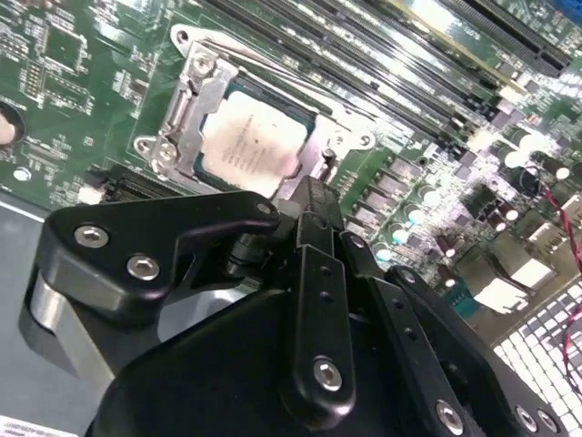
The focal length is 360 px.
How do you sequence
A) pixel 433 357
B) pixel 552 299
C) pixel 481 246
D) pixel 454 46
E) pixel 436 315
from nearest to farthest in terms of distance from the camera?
pixel 433 357 < pixel 436 315 < pixel 454 46 < pixel 552 299 < pixel 481 246

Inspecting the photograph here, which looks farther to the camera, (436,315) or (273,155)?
(273,155)

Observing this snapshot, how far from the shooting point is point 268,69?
15.9 cm

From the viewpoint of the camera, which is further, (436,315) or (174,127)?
(174,127)

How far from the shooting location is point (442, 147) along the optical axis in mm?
169

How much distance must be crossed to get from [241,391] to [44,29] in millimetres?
175

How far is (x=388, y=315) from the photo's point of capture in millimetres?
89

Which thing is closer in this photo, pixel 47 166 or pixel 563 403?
pixel 563 403

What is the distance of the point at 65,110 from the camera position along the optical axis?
173 millimetres

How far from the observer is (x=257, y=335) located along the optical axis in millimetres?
75

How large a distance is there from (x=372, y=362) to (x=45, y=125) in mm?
187

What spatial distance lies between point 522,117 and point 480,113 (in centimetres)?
3.2

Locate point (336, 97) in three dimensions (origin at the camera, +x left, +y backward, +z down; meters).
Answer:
(-0.021, -0.166, -0.054)

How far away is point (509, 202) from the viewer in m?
0.191

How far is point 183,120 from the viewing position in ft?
0.552

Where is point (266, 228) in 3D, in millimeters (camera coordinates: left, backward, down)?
(7, -110, 4)

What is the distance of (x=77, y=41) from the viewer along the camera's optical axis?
0.157m

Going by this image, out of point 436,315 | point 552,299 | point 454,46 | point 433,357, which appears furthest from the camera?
point 552,299

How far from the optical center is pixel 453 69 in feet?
0.518

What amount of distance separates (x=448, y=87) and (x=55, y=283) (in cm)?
16.5

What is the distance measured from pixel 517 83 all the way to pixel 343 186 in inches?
3.61

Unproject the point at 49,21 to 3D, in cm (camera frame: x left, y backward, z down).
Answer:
(10.3, -15.3, -8.4)

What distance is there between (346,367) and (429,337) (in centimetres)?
4.8
